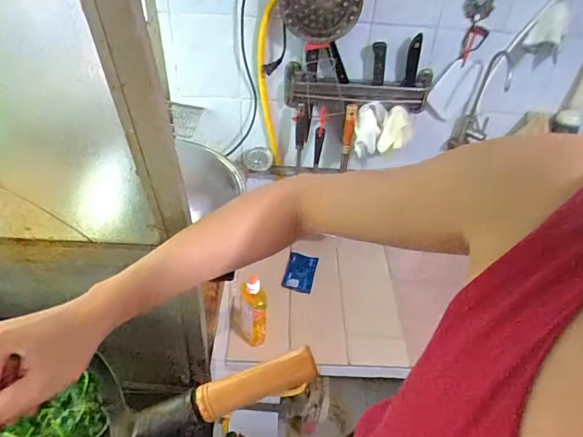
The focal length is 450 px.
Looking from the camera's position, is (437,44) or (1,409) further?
(437,44)

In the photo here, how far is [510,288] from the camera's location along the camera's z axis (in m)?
0.240

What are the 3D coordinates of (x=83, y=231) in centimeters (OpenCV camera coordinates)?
(-24.7, 1.6, 53.2)

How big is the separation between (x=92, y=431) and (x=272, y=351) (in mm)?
781

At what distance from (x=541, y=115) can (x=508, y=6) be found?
0.290 metres

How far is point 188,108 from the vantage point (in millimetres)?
1108

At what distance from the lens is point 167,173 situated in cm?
45.4

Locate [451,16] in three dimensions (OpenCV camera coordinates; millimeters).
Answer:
(338, -429, 946)

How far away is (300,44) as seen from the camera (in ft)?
3.202

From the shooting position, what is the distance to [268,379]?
1.510ft

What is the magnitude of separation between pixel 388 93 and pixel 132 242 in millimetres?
726

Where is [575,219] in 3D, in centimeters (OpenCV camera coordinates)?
(14.0, 0.1, 22.0)

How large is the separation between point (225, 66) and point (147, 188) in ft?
2.586

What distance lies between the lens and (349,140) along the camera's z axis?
1.114 metres

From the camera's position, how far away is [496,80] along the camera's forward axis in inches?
40.72

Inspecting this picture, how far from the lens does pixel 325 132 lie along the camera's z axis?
3.695ft

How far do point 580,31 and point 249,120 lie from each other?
75.7 centimetres

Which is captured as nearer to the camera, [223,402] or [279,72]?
[223,402]

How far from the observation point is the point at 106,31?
33.7 cm

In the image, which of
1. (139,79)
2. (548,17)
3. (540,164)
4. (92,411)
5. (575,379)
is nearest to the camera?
(575,379)

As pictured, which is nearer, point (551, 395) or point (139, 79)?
point (551, 395)

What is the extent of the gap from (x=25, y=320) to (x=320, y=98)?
854mm

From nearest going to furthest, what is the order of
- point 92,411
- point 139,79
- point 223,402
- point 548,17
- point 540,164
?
point 540,164, point 139,79, point 223,402, point 92,411, point 548,17
